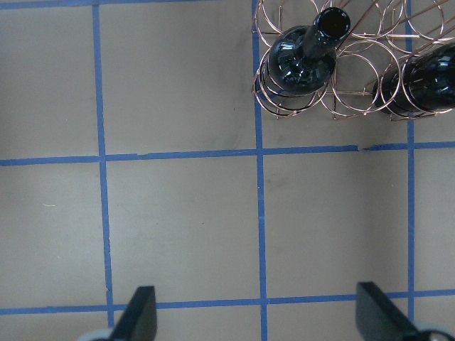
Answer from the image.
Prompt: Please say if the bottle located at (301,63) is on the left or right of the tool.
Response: Right

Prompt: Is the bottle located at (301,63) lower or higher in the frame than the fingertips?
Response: Higher

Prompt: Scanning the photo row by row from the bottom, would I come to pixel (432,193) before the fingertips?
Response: No

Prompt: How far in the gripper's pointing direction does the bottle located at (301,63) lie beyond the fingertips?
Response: 0.178 m

